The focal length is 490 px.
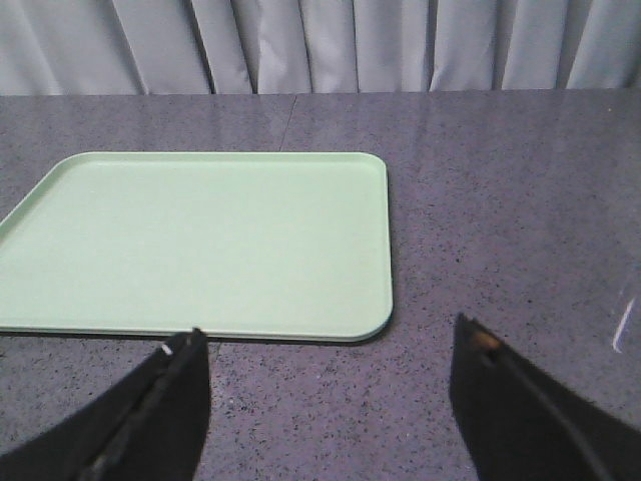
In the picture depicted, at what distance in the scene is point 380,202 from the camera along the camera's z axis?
19.55 inches

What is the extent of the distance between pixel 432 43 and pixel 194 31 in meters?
0.336

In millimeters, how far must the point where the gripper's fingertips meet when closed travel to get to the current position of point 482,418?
36

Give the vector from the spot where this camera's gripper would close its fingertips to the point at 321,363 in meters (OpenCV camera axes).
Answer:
(0.000, 0.064, 0.237)

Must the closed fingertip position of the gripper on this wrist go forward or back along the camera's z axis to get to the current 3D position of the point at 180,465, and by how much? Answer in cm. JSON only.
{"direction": "back", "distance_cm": 1.9}

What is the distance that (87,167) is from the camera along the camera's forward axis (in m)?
0.582

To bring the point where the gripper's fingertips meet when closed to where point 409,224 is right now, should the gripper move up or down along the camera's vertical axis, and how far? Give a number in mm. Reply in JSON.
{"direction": "up", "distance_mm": 36}

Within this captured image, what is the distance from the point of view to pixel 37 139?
2.144ft

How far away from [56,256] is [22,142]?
0.276m

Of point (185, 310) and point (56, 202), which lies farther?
point (56, 202)

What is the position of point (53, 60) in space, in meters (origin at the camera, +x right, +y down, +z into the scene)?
(-0.397, -0.253, 0.750)

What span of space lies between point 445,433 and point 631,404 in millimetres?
122

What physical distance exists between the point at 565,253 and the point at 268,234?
0.263 metres

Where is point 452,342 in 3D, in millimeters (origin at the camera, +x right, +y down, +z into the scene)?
(99, 83, 363)

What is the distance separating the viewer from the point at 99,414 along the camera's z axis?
79 mm

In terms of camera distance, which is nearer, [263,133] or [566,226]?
[566,226]

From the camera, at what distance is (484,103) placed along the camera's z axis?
2.206ft

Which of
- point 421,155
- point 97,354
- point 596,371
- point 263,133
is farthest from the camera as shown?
point 263,133

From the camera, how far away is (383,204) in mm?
492

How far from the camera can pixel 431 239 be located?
0.454 m

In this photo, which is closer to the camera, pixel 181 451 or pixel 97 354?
pixel 181 451

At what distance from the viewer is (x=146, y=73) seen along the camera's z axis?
742 mm

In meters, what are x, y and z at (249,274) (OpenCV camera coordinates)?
(-0.058, 0.039, 0.424)

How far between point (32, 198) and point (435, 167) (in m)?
0.434

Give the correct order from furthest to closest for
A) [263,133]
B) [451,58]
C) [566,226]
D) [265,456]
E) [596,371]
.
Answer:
[451,58] > [263,133] > [566,226] > [596,371] > [265,456]

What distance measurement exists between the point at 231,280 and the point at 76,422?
0.344 meters

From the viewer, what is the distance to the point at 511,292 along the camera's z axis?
1.310ft
